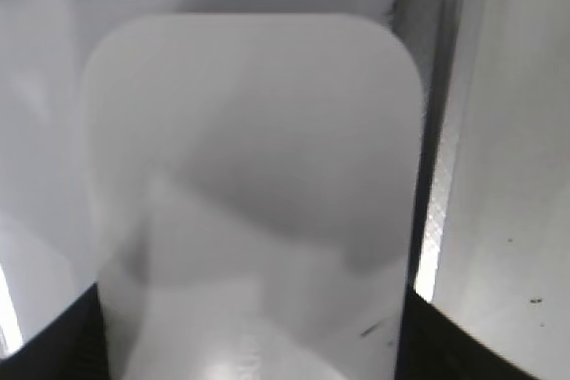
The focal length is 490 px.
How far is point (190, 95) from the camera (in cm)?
8.7
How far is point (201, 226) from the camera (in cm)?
9.4
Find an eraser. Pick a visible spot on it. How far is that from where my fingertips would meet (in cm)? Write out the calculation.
Where the fingertips would meet: at (249, 306), depth: about 12.1 cm
Eraser: at (252, 182), depth: about 9.1 cm
Forward = object depth - fingertip depth = 9.1 - 12.1 = -3.0 cm
Right of the fingertips: about 0.1 cm
Down from the fingertips: about -2.9 cm
Straight-line distance = sqrt(forward^2 + right^2 + down^2) = sqrt((-3.0)^2 + 0.1^2 + (-2.9)^2) = 4.2 cm
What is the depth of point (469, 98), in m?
0.120
